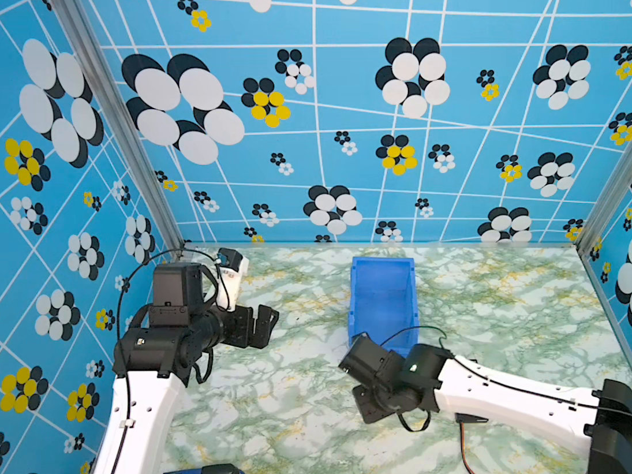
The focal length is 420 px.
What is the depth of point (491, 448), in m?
0.866
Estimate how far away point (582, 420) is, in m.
0.453
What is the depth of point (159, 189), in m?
1.110
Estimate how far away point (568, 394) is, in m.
0.477
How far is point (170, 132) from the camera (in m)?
0.991
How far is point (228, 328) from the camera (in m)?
0.635
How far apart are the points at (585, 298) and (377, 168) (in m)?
0.637
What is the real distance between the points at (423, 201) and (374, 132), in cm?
24.4
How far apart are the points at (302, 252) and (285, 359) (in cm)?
34.6
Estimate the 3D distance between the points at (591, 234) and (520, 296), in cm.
30.1
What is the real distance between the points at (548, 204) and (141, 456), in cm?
111.2
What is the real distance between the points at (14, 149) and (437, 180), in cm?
87.0
